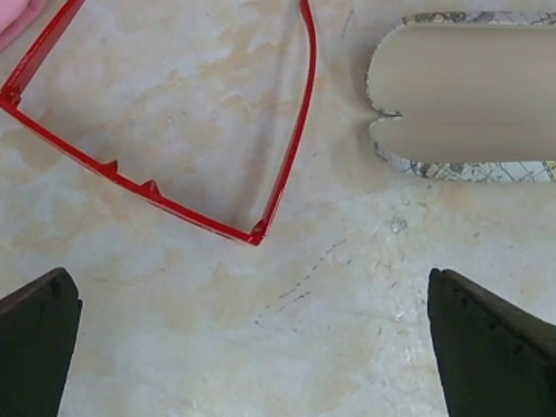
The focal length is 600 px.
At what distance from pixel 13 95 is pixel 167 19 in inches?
3.82

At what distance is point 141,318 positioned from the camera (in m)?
0.313

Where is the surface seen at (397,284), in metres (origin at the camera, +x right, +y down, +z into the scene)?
(0.067, 0.043, 0.340)

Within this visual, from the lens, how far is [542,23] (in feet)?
1.032

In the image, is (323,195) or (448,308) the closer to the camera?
(448,308)

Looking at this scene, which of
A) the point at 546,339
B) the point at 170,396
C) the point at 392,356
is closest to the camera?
the point at 546,339

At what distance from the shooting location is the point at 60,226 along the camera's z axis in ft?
1.017

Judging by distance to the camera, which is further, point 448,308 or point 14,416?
point 448,308

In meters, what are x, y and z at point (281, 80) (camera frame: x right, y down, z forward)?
(0.001, -0.073, 0.341)

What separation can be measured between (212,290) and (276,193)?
64 mm

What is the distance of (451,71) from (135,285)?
0.214m

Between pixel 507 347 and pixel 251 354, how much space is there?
230 millimetres

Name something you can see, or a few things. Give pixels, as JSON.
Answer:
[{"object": "sunglasses", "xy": [130, 183]}]

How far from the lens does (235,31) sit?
0.339 meters

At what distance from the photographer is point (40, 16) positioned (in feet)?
1.044

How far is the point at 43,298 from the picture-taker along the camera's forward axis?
124 mm

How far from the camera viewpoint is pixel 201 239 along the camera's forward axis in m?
0.323

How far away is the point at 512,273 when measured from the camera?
1.160 feet
